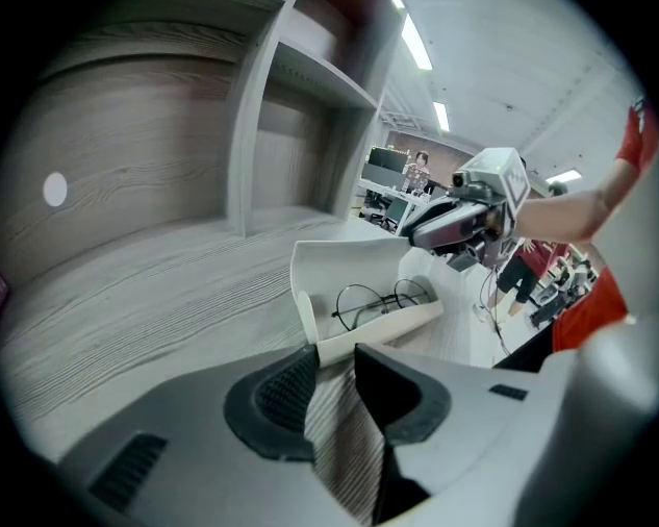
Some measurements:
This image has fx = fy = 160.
Along the camera's viewing axis, the surface at (198,239) is 191 millimetres out.
The surface at (350,133) lies at roughly 304 millimetres from the camera.
In this image, the surface at (447,143) is behind the surface at (413,187) by roughly 969 millimetres.
The estimated depth of the surface at (463,301) from the camera is 217 millimetres.
The distance from the camera to the surface at (254,141) is 155 millimetres.
The straight-line distance between the surface at (350,133) and the surface at (198,239) is 378 millimetres.
The Euclidean distance from the surface at (254,141) to the surface at (463,301) measures 397 millimetres.
The z-distance from the camera to the surface at (242,152) is 156 millimetres.
